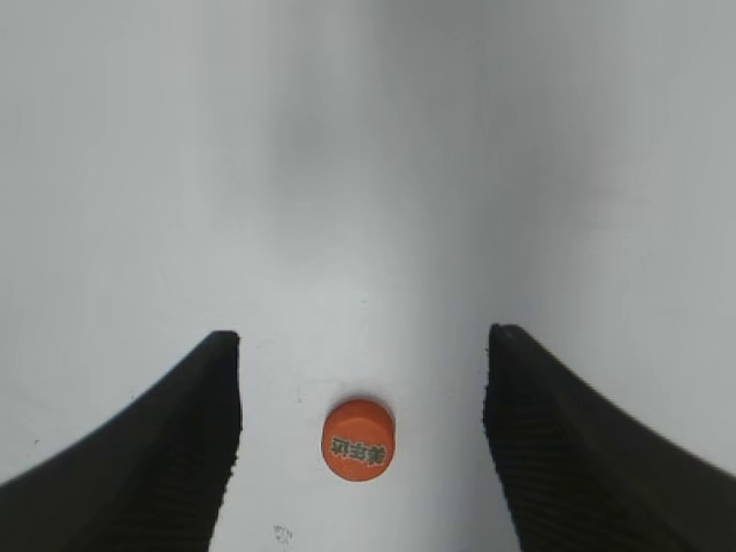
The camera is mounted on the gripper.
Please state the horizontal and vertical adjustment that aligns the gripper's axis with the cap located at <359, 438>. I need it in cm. Shift 0.1 centimeters to the left and 8.0 centimeters down.
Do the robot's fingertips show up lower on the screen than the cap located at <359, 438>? No.
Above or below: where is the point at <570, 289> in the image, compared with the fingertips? The point at <570, 289> appears above the fingertips in the image.
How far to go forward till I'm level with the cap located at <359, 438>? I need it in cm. About 6.8 centimeters, forward only.
